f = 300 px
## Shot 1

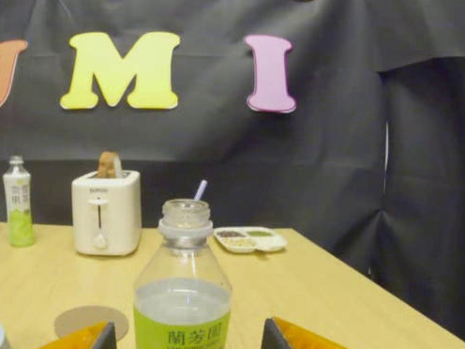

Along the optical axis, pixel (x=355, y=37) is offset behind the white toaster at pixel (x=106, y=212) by 16 inches.
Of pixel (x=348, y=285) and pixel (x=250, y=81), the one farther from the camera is pixel (x=250, y=81).
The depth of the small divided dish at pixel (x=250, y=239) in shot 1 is 27 inches.
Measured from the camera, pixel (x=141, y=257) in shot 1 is 22 inches away.
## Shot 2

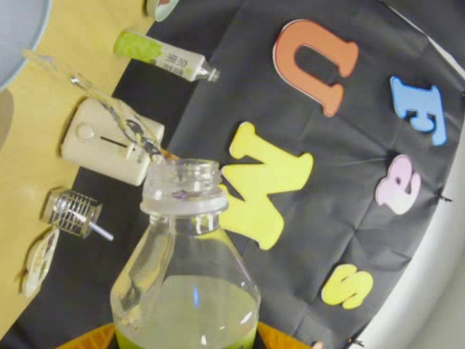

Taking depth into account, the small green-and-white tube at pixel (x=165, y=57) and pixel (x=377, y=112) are 31 inches apart.
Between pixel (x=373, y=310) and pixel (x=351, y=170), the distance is 31 inches.
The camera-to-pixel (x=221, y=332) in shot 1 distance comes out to 6 inches.
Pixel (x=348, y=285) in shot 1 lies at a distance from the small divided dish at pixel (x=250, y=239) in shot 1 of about 10 inches.
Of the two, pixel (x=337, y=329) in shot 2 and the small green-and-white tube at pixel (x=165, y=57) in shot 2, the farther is pixel (x=337, y=329) in shot 2.
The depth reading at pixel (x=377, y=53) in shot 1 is 36 inches.
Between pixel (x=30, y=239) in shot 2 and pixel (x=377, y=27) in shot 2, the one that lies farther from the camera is pixel (x=377, y=27) in shot 2.
